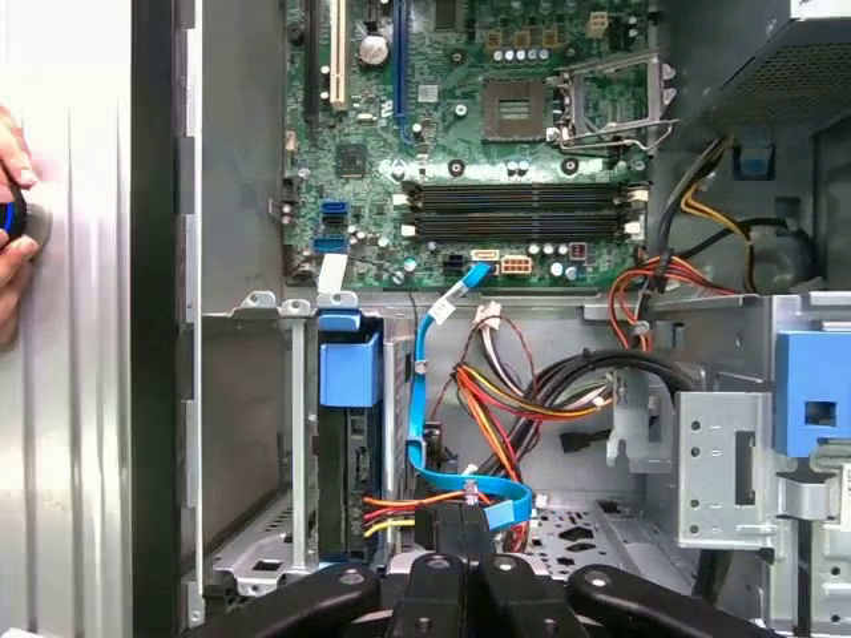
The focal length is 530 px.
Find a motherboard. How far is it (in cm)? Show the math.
Pixel: (462, 132)
Edges: (285, 144), (654, 144)
Apparent size = 654 - 285 = 369 px
Physical size ≈ 24.6 cm
Depth = focal length * physical size / apparent size = 530 * 24.6 / 369 = 35.3 cm
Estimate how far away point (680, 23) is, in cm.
31.2
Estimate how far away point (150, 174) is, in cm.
21.1
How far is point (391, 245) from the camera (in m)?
0.361
